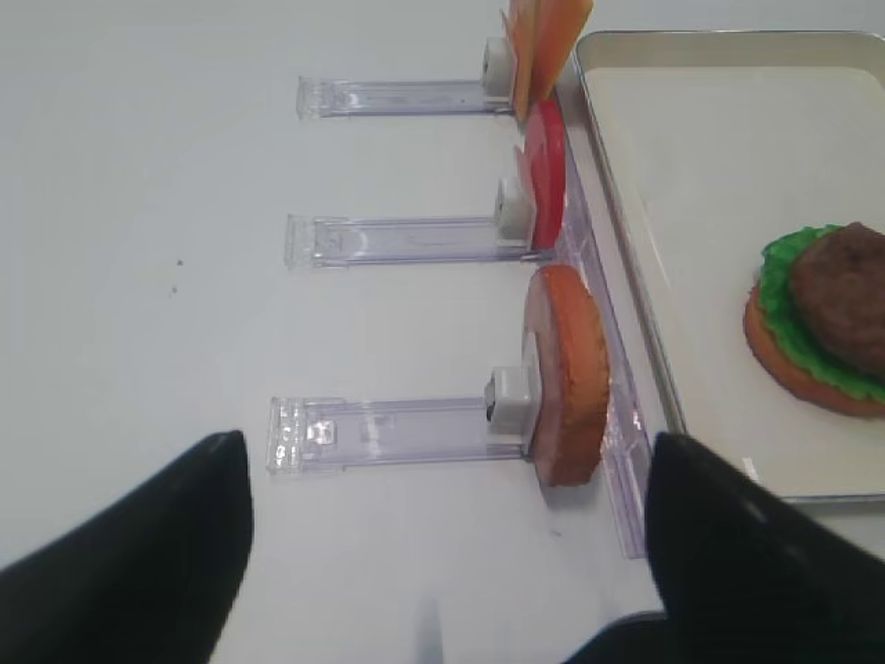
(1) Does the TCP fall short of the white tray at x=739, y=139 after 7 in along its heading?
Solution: Yes
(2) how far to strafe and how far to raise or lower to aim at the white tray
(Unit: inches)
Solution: Right 8.3 in; up 0.1 in
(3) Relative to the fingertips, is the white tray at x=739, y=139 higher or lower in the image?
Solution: Higher
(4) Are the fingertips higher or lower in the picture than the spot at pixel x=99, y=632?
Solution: Higher
